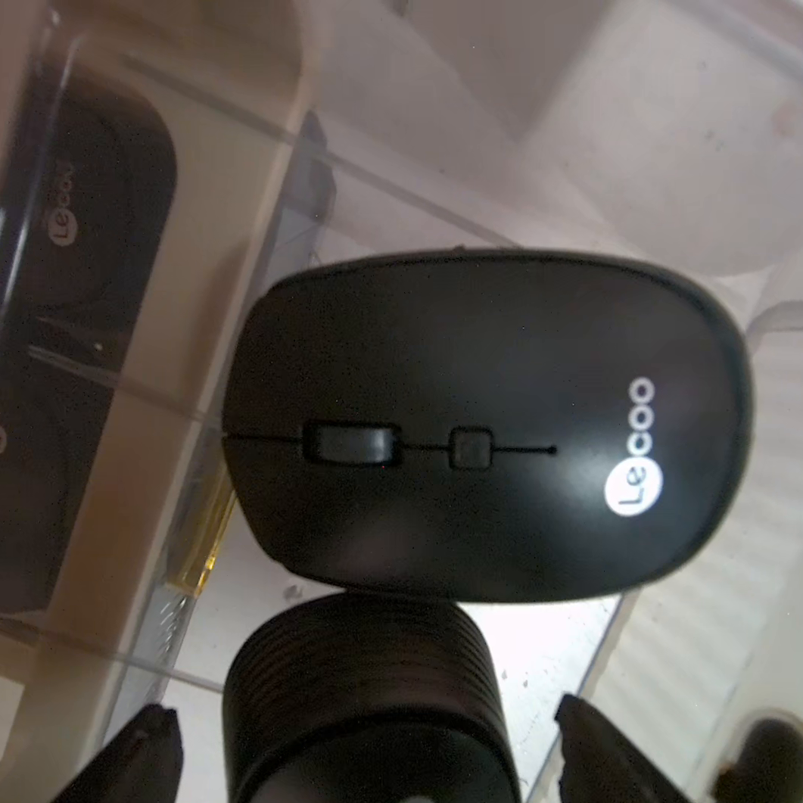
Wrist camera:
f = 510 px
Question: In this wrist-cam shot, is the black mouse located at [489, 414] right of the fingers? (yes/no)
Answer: Yes.

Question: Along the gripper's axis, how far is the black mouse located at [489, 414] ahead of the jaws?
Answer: Around 1.7 cm.

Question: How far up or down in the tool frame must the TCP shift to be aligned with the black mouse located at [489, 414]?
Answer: 5.4 cm up.

